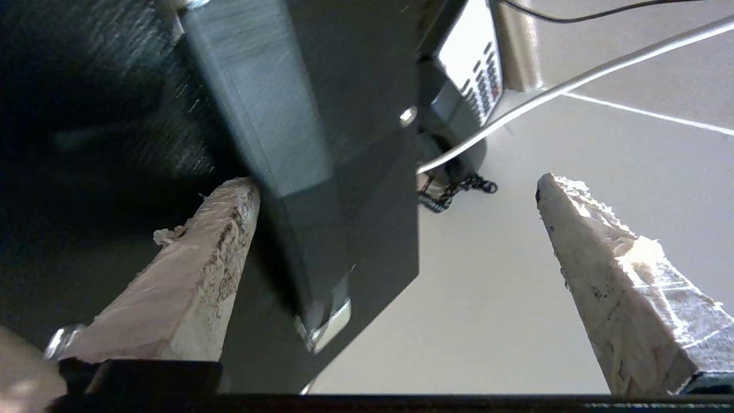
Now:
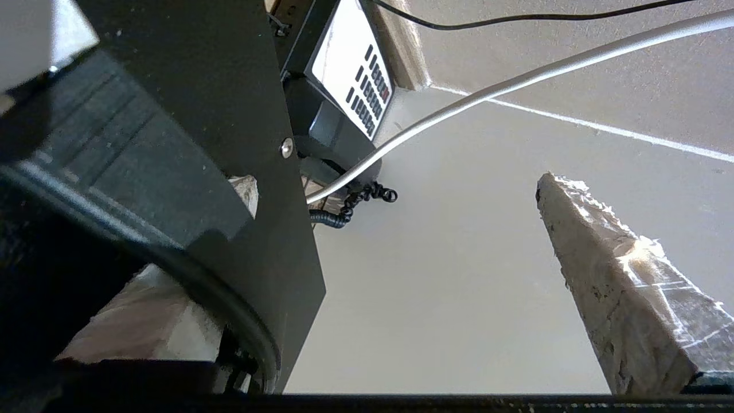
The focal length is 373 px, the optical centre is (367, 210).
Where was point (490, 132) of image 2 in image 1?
[600, 133]
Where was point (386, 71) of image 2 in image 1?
[500, 70]
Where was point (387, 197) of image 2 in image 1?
[487, 188]
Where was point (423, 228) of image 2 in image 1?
[520, 221]
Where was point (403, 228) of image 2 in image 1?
[500, 220]
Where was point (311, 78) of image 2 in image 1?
[437, 61]
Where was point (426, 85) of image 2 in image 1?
[536, 87]
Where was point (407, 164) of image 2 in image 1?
[510, 160]
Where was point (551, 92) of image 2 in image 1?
[674, 93]
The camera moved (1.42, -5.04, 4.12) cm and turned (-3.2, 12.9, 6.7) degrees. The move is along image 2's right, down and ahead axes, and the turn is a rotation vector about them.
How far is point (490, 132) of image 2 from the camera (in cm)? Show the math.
Match in image 1: (600, 133)
Lens distortion: small
With the camera's turn undone = (600, 133) rotated by (3.2, -12.9, -6.7) degrees = (488, 100)
Disparity in y = 100 - 132 = -32 px
Pixels from centre = 100 - 210 = -110 px
Depth = (focal length * move down - pixels from centre * move ahead) / disparity = (373 * (-5.04) - (-110) * 4.12) / (-32) = (-1879.92 - (-453.2)) / (-32) = -1426.72 / (-32) = 44.6 cm
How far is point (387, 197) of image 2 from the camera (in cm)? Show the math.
Match in image 1: (487, 188)
Lens distortion: small
With the camera's turn undone = (487, 188) rotated by (3.2, -12.9, -6.7) degrees = (395, 160)
Disparity in y = 160 - 197 = -37 px
Pixels from centre = 160 - 210 = -50 px
Depth = (focal length * move down - pixels from centre * move ahead) / disparity = (373 * (-5.04) - (-50) * 4.12) / (-37) = (-1879.92 - (-206)) / (-37) = -1673.92 / (-37) = 45.2 cm
